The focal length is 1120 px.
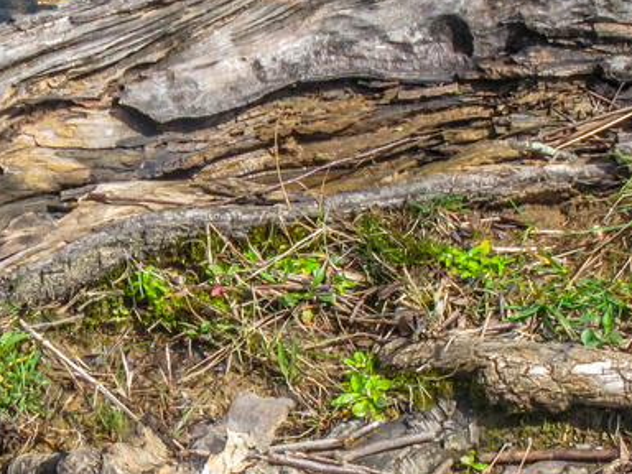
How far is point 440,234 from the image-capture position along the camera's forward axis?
12.8 ft

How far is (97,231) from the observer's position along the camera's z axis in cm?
374

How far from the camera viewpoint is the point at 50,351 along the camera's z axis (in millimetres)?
3514

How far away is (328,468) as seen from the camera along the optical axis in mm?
3255

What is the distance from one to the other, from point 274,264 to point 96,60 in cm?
104

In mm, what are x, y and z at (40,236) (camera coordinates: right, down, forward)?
(-972, -3, 3856)

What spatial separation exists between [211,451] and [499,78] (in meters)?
2.00

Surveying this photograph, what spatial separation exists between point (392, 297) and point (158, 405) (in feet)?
2.79

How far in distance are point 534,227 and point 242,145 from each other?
110 centimetres

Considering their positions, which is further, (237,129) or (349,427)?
(237,129)

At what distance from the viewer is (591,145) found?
4.28 metres

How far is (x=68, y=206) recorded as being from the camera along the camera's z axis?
157 inches

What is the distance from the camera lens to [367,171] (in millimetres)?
4326

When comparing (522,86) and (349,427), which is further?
(522,86)

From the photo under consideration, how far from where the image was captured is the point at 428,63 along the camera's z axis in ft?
14.5

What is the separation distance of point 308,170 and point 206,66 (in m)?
0.55

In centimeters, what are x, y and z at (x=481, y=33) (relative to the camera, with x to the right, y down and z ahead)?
(62, -78, 442)

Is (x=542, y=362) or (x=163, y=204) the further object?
(x=163, y=204)

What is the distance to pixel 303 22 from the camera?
438 cm

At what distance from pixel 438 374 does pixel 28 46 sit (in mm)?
1824

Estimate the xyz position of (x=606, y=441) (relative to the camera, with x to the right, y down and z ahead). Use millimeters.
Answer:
(851, 609, 3462)
